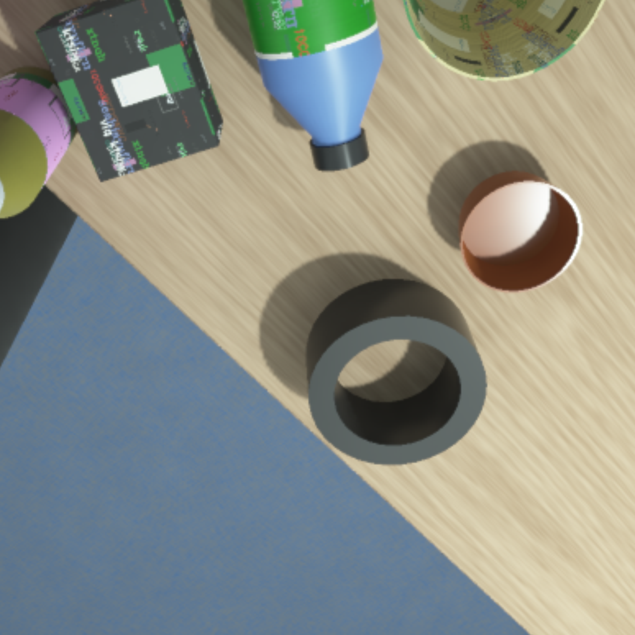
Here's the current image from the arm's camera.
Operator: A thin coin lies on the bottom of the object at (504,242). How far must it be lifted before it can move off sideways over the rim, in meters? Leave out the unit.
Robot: 0.027
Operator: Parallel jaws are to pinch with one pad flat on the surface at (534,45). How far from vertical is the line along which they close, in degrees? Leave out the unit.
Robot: 82
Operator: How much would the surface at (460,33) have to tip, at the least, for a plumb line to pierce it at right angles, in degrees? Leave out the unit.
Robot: 79
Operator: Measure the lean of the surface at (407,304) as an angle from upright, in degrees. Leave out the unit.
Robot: 0
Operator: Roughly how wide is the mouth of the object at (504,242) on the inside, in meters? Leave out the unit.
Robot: 0.065
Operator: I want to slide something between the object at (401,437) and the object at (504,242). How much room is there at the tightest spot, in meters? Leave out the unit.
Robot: 0.026
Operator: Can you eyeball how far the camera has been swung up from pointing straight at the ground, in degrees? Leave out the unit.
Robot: 29
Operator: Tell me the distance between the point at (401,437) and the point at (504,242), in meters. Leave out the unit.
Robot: 0.135
